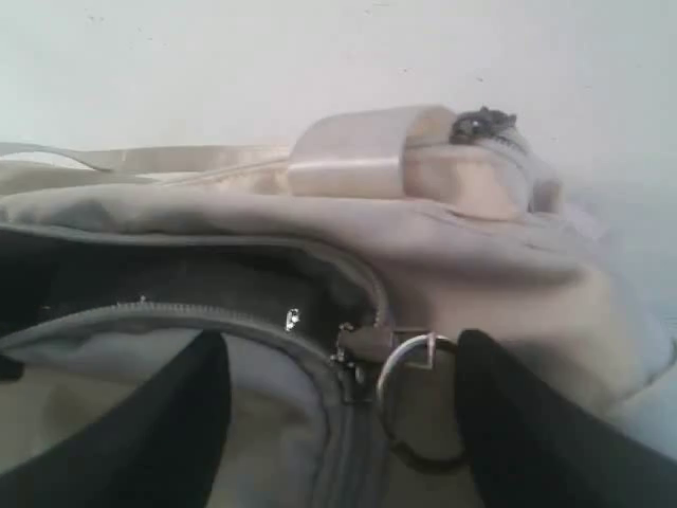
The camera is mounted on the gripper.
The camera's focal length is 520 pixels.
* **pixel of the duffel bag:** x=486, y=266
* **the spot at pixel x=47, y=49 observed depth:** 0.523 m
